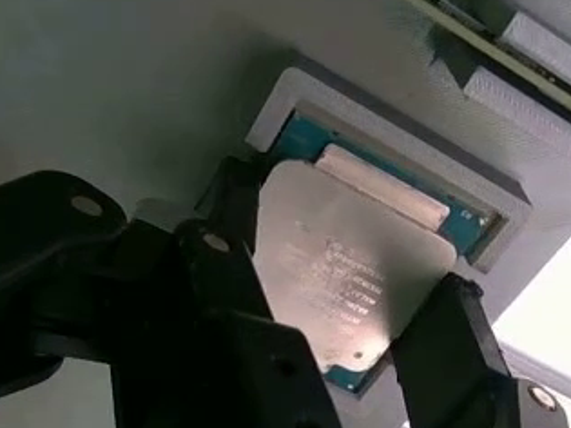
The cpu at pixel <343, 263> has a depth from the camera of 146mm.
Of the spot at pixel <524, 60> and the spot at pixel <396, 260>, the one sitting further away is the spot at pixel <396, 260>.
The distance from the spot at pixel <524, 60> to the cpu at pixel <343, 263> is 51mm.
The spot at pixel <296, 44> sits 144mm from the camera.
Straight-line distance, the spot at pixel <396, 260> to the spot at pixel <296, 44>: 47mm.
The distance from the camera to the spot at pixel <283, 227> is 143mm.
